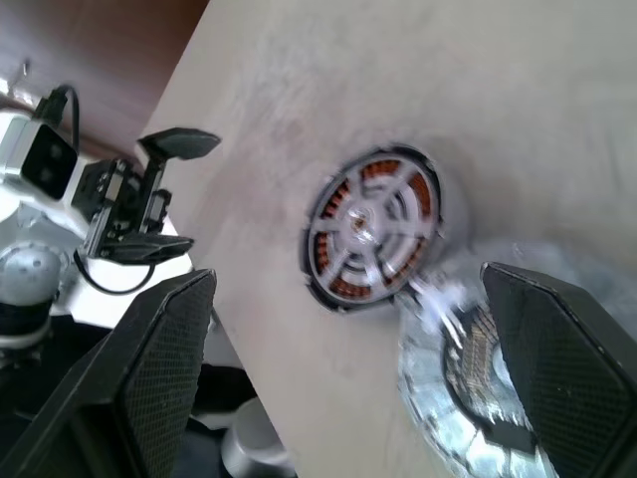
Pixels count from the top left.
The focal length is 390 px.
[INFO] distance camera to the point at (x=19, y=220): 31.8 cm
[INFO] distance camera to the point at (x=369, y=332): 22.7 cm
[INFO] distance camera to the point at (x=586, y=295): 7.5 cm
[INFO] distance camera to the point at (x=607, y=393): 6.0 cm
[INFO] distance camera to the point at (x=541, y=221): 17.2 cm
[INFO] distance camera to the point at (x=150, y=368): 6.5 cm
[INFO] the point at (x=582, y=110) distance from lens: 17.3 cm
